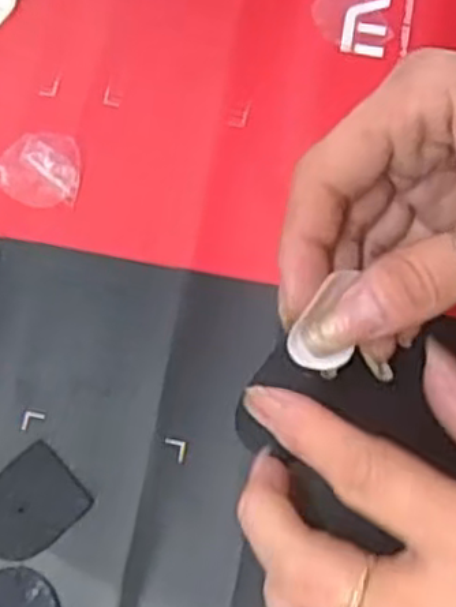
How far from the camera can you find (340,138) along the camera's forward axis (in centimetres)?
25.2

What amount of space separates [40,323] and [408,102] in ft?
0.449

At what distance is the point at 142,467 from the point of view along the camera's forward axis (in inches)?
11.35

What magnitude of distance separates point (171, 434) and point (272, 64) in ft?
0.471

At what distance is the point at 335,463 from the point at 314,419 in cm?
1.4

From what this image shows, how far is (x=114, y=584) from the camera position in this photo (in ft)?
0.906

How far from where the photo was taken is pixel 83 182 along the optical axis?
0.316m

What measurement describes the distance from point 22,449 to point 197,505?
59 millimetres

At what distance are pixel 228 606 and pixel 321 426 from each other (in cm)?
7.1

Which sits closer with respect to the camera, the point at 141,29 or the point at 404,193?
the point at 404,193

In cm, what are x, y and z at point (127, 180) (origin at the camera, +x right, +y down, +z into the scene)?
(-3.6, -4.4, 32.0)

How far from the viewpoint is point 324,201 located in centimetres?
25.3

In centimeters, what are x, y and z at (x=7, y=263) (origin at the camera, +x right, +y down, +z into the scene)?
(-7.6, -1.4, 30.7)

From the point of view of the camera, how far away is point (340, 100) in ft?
1.100

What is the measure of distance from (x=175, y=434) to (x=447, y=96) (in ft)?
0.429

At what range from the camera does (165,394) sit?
0.970ft

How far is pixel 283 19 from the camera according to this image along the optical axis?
0.347 metres

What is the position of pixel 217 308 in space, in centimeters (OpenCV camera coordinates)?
(-0.4, 0.2, 30.4)

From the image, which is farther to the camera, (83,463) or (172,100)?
(172,100)

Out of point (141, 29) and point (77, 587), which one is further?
point (141, 29)

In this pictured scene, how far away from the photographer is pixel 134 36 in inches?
13.41
